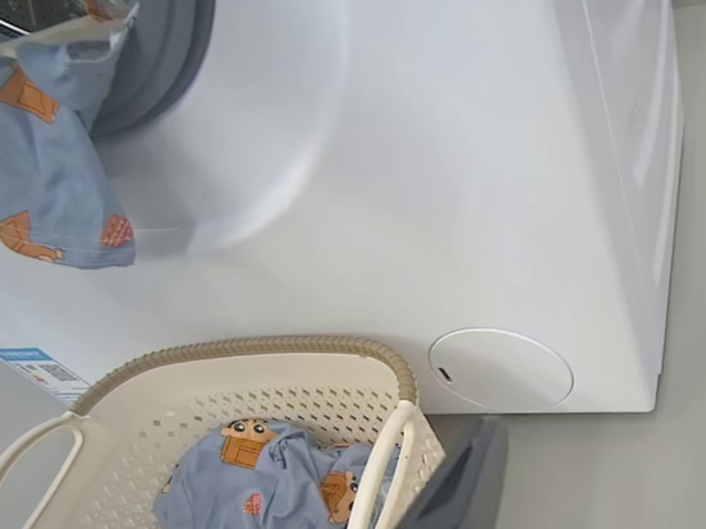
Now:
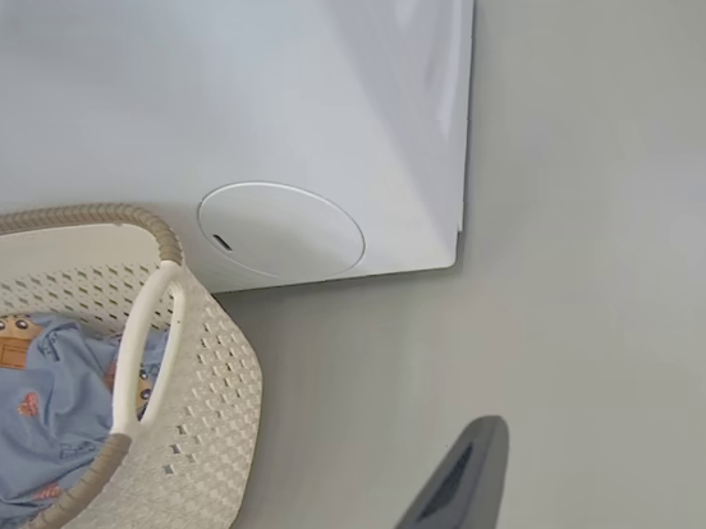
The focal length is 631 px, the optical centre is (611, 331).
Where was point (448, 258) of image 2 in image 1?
[648, 403]
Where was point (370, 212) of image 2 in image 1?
[585, 361]
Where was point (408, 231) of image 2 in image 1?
[616, 378]
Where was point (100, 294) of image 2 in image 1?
[330, 409]
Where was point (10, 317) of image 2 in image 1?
[250, 421]
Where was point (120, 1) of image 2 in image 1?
[412, 176]
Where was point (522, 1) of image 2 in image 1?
out of view
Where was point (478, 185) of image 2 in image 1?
[678, 329]
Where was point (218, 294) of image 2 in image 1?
[431, 418]
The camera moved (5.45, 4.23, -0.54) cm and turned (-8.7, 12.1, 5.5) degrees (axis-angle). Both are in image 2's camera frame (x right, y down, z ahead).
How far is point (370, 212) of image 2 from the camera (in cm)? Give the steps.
In image 1: (585, 361)
Lens distortion: small
With the camera's turn undone = (585, 361) rotated by (8.7, -12.1, -5.5) degrees = (446, 273)
Parallax in x = 446 - 370 = 76 px
Pixels from centre = 446 - 611 = -165 px
Depth = (focal length × move right - pixels from centre × move ahead) / parallax = (631 × 5.45 - (-165) × (-0.54)) / 76 = (3438.95 - 89.1) / 76 = 3349.85 / 76 = 44.1 cm
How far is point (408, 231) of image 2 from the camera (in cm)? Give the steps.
In image 1: (616, 378)
Lens distortion: small
With the camera's turn undone = (616, 378) rotated by (8.7, -12.1, -5.5) degrees = (481, 288)
Parallax in x = 481 - 408 = 73 px
Pixels from centre = 481 - 611 = -130 px
Depth = (focal length × move right - pixels from centre × move ahead) / parallax = (631 × 5.45 - (-130) × (-0.54)) / 73 = (3438.95 - 70.2) / 73 = 3368.75 / 73 = 46.1 cm
